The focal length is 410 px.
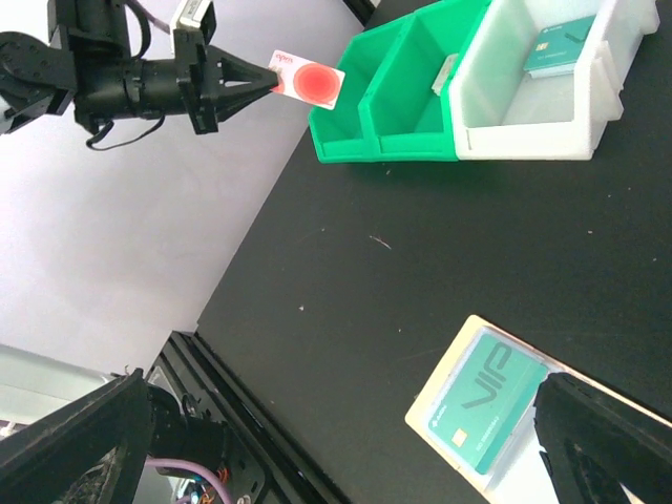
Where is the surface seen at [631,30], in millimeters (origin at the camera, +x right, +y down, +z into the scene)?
(238, -177, 324)

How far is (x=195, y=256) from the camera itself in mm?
733

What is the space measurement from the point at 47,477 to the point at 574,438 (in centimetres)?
9.2

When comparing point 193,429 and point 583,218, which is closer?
point 583,218

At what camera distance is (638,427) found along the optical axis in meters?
0.065

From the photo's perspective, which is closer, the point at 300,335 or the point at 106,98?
the point at 106,98

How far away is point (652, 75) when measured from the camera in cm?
32.8

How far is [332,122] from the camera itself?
57.6cm

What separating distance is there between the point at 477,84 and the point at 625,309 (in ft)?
0.760

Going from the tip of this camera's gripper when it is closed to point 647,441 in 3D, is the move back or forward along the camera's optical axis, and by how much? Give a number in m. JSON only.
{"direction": "back", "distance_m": 0.034}

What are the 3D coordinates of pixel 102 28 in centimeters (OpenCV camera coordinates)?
(-22.7, -22.2, 40.2)

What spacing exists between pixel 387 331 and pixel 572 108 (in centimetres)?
26.2

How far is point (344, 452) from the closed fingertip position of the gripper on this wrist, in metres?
0.309

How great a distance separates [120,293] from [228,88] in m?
0.421

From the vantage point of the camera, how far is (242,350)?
1.841 feet

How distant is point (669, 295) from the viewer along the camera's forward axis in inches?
9.99

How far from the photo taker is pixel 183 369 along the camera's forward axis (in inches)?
25.06

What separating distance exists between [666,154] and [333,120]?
15.29 inches

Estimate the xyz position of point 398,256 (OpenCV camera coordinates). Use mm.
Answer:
(70, 4, 433)

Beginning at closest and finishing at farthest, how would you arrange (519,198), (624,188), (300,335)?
1. (624,188)
2. (519,198)
3. (300,335)

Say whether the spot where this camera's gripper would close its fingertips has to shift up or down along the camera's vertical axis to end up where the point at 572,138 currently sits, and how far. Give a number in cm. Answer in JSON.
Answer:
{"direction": "up", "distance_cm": 12.0}

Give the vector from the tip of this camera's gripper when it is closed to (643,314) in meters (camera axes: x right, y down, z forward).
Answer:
(0.196, 0.006, 0.163)

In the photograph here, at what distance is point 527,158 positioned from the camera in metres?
0.344

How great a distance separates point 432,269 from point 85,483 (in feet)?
1.143

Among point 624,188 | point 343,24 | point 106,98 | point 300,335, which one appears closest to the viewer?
point 624,188

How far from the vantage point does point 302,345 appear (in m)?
0.474
